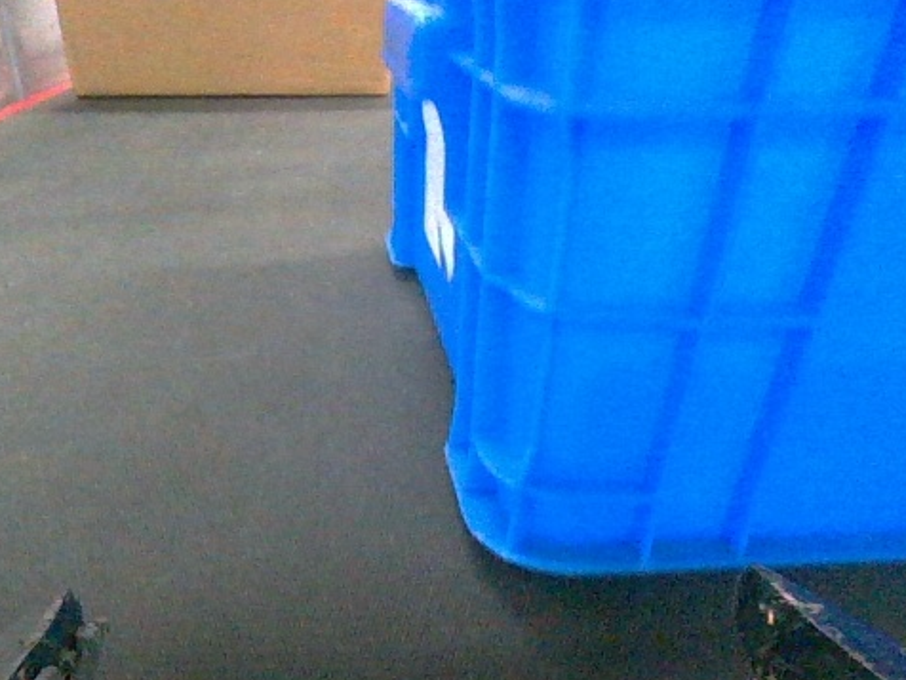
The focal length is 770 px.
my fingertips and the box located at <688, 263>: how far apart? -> The box located at <688, 263> is 0.123 metres away.
